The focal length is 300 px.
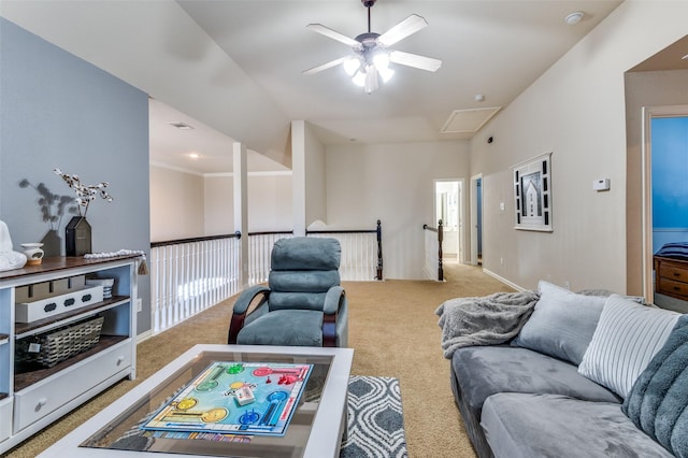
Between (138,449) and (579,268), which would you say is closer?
(138,449)

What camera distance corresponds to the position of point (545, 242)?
389cm

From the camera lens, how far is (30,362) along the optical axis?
1.68 metres

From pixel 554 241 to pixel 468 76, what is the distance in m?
2.36

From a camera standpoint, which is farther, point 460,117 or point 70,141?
point 460,117

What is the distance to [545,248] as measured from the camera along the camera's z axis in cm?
388

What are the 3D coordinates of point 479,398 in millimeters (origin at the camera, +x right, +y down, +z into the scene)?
(586, 730, 1272)

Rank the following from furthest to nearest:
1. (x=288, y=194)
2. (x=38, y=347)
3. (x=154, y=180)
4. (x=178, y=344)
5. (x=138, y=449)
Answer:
(x=288, y=194) > (x=154, y=180) > (x=178, y=344) > (x=38, y=347) > (x=138, y=449)

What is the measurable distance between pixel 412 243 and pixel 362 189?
5.72 feet

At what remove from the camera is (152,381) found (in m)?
1.36

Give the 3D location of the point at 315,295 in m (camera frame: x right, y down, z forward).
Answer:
(-0.24, 0.56, 2.51)

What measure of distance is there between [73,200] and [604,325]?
3360 millimetres

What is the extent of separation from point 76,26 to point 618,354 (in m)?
3.59

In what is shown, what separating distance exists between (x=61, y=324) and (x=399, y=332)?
2.65m

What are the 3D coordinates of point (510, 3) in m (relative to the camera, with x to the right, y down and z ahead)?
(1.43, -1.94, 2.54)

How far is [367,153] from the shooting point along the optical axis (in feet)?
23.3

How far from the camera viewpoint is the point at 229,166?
7289mm

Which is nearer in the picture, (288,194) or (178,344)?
(178,344)

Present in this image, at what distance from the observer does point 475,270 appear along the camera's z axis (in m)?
6.34

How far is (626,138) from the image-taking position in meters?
2.57

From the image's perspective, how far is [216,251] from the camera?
4172 mm

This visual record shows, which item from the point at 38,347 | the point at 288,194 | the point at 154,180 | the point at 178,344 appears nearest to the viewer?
the point at 38,347

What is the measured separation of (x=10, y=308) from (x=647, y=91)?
4674 millimetres
